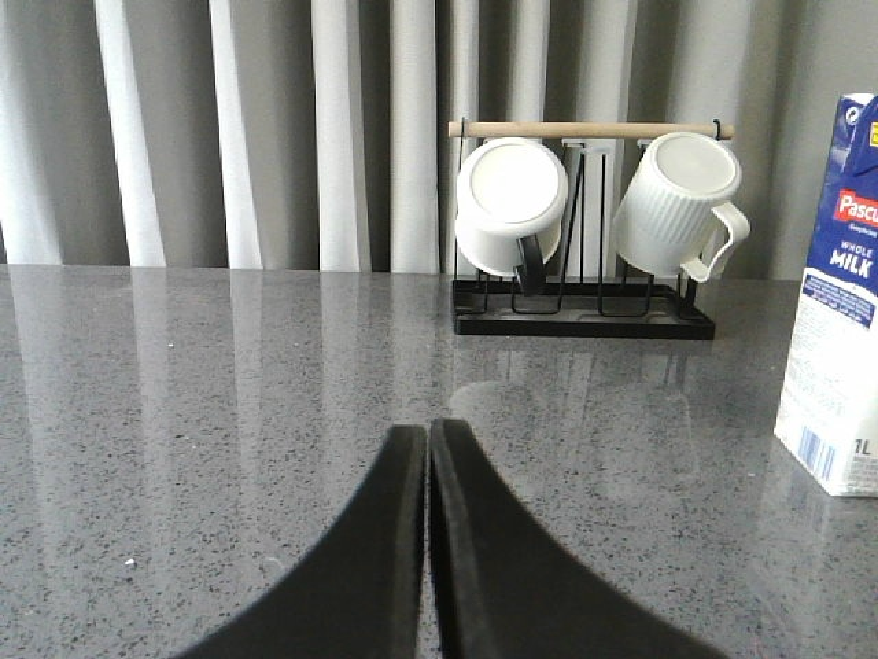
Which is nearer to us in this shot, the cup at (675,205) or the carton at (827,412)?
the carton
